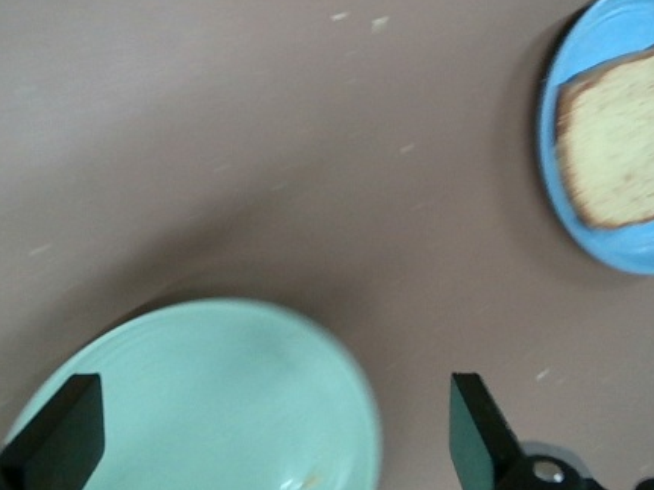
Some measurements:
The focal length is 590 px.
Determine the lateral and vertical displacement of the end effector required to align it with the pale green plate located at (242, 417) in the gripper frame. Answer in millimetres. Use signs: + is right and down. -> [-31, +93]
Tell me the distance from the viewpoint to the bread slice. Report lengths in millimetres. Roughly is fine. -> 368
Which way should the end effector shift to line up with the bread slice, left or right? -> right
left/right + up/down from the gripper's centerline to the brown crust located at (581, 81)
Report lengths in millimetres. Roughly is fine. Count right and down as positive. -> [+175, -95]
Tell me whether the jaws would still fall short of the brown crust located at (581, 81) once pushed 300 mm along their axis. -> no
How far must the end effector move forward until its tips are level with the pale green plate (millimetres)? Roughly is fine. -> 154
